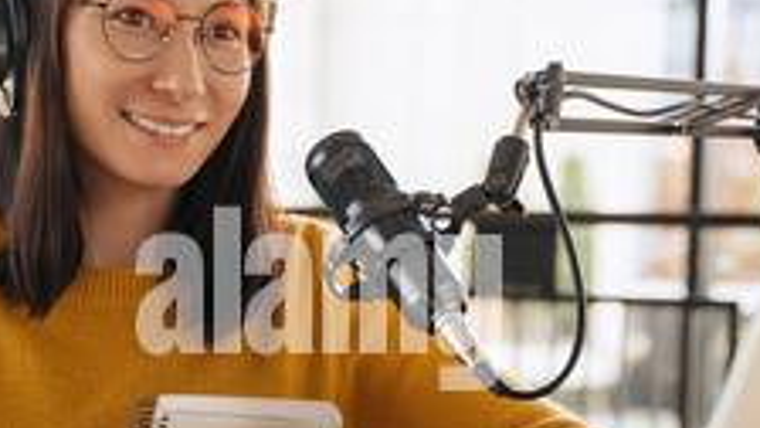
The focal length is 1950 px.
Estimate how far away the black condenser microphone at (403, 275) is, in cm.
115.4
